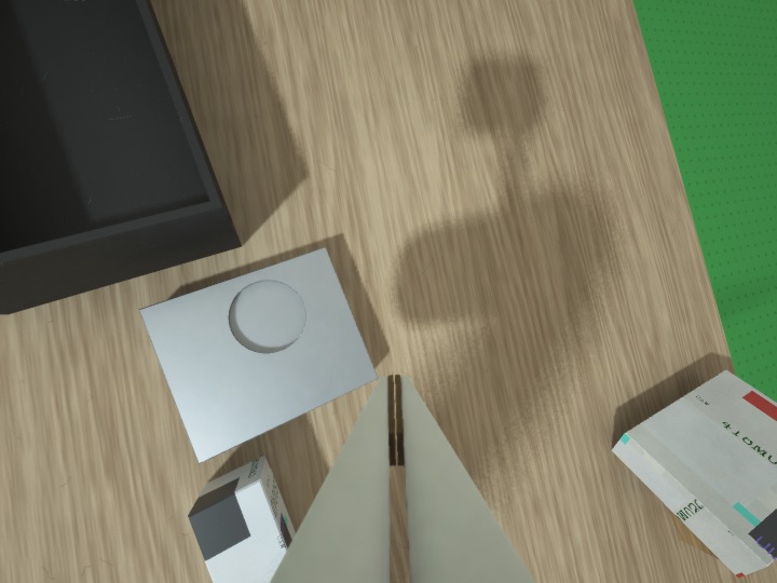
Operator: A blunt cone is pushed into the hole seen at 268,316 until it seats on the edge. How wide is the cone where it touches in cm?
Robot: 3.9
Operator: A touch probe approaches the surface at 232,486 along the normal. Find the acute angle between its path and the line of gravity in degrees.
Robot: 90
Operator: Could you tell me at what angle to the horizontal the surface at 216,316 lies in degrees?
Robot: 0
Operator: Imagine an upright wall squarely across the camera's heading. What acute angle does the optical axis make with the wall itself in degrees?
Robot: 18
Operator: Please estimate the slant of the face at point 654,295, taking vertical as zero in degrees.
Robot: 90
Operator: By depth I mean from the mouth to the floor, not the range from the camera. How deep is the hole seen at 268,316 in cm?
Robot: 0.5
